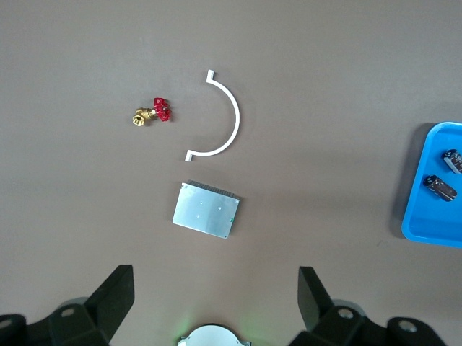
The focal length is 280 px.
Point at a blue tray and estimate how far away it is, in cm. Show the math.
Pixel: (432, 221)
Endpoints: (431, 128), (431, 243)
Size in the image = 243 − 128 = 115 px
Actual size ≈ 25.3 cm
Depth = focal length × actual size ÷ size in the image = 280 × 25.3 ÷ 115 = 61.6 cm
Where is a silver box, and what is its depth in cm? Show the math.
Pixel: (206, 209)
Endpoints: (177, 200), (233, 217)
Size in the image = √((233 − 177)² + (217 − 200)²) = 59 px
Actual size ≈ 12.9 cm
Depth = focal length × actual size ÷ size in the image = 280 × 12.9 ÷ 59 = 61.2 cm
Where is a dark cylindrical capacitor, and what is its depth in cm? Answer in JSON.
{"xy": [432, 182], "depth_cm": 58.6}
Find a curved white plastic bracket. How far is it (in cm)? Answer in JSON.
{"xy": [211, 81], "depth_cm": 57.1}
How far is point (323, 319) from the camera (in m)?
0.105
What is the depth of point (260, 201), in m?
0.644
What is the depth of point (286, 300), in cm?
69.6
